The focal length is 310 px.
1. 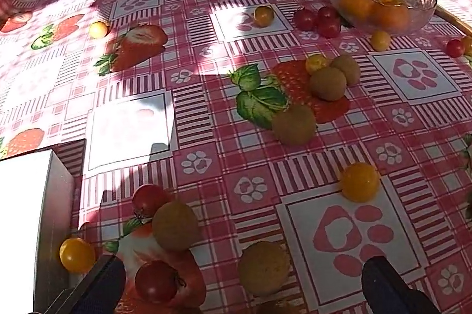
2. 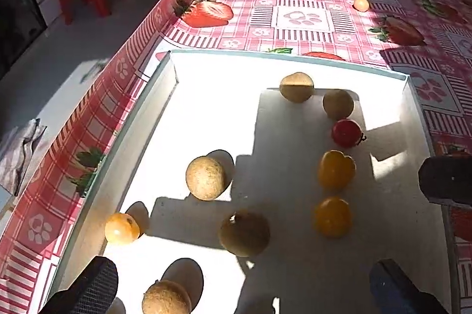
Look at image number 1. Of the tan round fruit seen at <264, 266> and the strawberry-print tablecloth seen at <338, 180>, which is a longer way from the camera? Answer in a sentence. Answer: I think the strawberry-print tablecloth.
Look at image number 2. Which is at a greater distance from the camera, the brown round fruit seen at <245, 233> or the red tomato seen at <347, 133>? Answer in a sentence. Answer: The more distant is the red tomato.
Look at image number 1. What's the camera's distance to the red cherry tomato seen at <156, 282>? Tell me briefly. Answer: Roughly 5.4 inches from the viewpoint.
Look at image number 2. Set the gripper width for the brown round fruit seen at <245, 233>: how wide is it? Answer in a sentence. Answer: My estimate is 1.1 inches.
